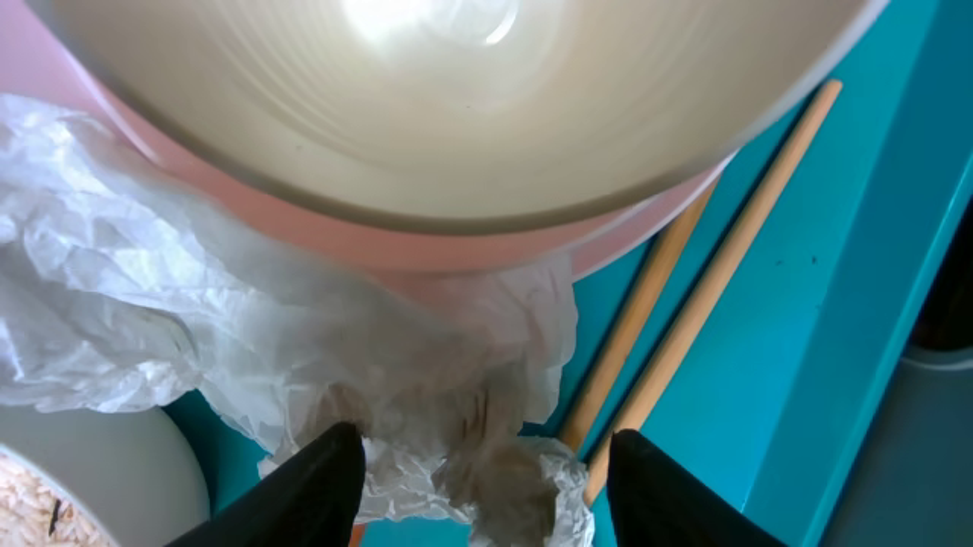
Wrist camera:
Moving the white tissue wad at (160, 304) away from the photo's centre by pushing: which side is the pusher on, left or right? right
Pushing the white tissue wad at (160, 304) rightward: does that bring it nearer the image centre? yes
If this photo were mirrored side-to-side, on which side of centre would the white bowl at (116, 461) be: right or left? right
